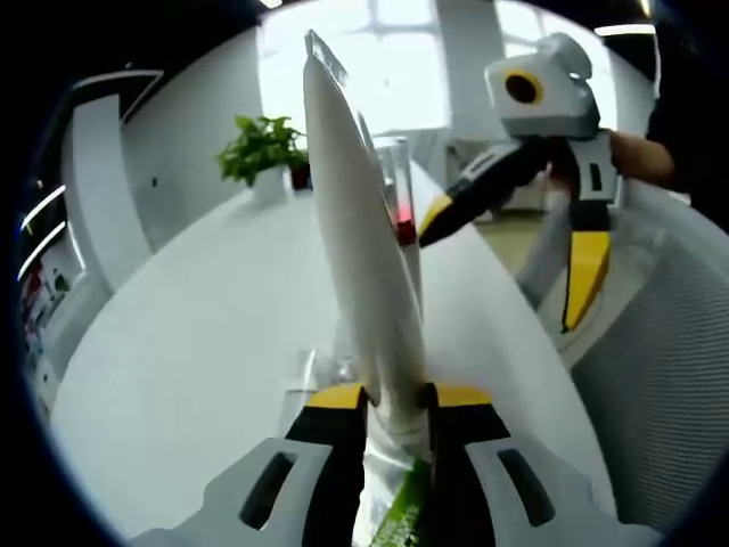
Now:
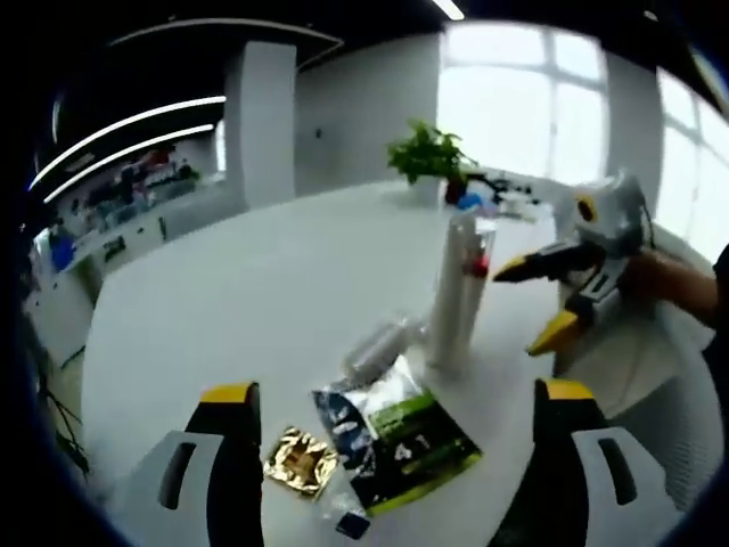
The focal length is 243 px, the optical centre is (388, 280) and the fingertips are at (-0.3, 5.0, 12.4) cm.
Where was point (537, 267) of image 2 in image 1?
[470, 201]
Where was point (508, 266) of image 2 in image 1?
[433, 215]
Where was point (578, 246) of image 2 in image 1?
[517, 149]
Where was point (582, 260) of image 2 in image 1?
[528, 167]
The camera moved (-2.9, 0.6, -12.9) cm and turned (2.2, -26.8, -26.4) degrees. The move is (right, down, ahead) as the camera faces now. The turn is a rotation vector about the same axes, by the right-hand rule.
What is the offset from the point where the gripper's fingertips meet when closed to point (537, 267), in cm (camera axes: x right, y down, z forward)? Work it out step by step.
In image 1: (470, 201)
Lens distortion: too large to triangulate
Depth by eye ≈ 24.3 cm
Right of the camera ≈ 17.2 cm
Down from the camera ≈ -1.6 cm
From the fingertips = (right, down, depth) - fingertips = (17.2, -1.6, 24.3) - (-0.3, 5.0, 12.4) = (17.5, -6.6, 11.9) cm
Between the fingers? no
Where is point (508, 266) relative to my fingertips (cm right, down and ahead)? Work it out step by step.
In image 1: (433, 215)
Lens distortion: too large to triangulate
Depth by eye ≈ 26.6 cm
Right of the camera ≈ 14.5 cm
Down from the camera ≈ -1.7 cm
From the fingertips = (right, down, depth) - fingertips = (14.5, -1.7, 26.6) - (-0.3, 5.0, 12.4) = (14.8, -6.7, 14.2) cm
Between the fingers? no
